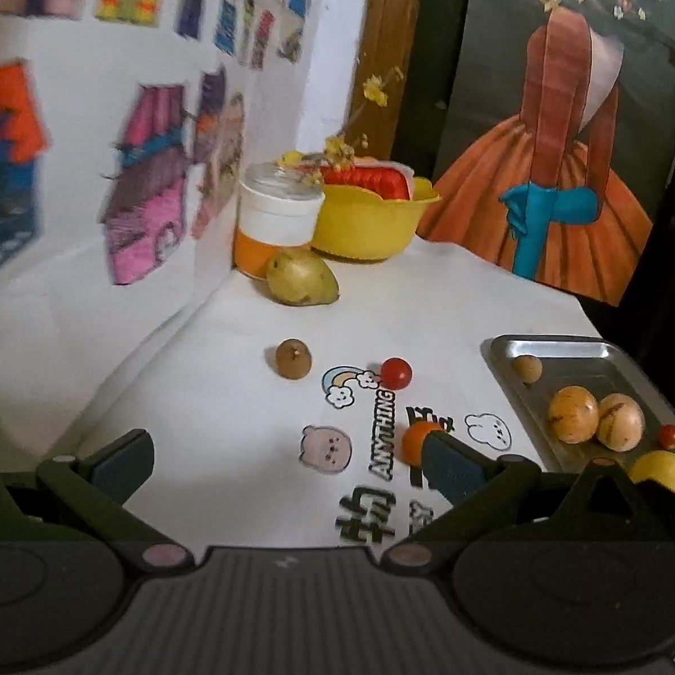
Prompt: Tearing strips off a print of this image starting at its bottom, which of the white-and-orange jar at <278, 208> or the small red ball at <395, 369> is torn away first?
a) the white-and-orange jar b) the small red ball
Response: b

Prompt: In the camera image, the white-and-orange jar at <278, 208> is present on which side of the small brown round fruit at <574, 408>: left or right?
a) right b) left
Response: b

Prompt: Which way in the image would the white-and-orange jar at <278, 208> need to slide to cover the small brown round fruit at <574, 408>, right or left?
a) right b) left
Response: a

